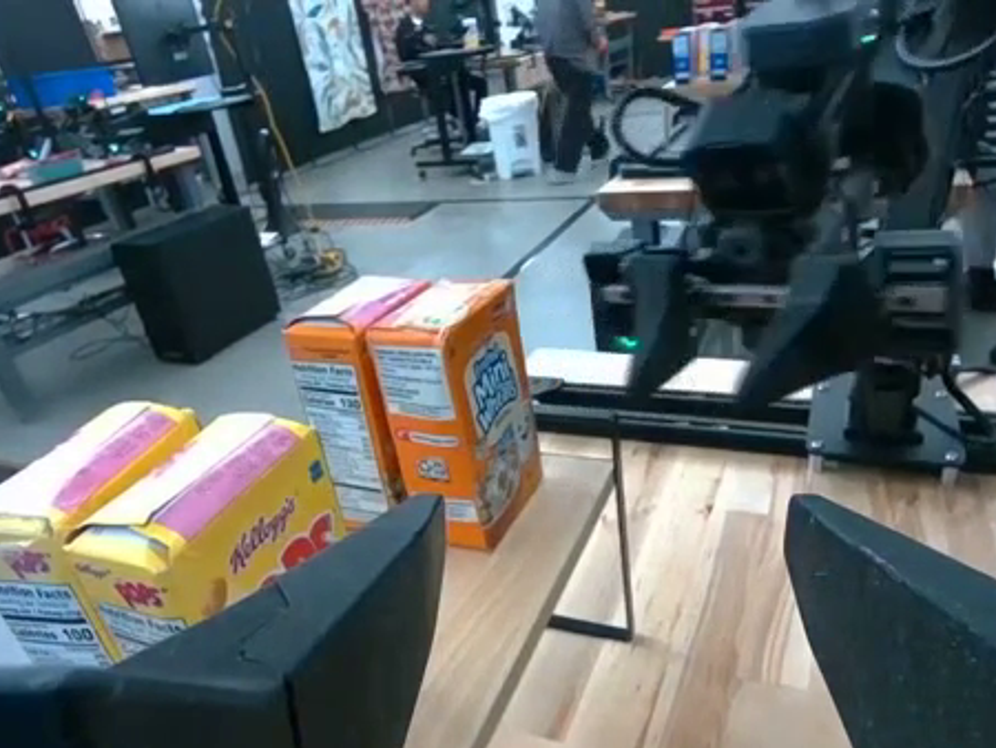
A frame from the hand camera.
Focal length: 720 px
Q1. What is the fingertip distance to the yellow cereal box at (229, 516) (cm)? A rough figure will do. Spell it out.
A1. fifteen centimetres

Q2. Give me the side offset to the orange box at (445, 346), measured from the fingertips. (Unit: cm) A rough figure will do. Spell it out.
A2. six centimetres left

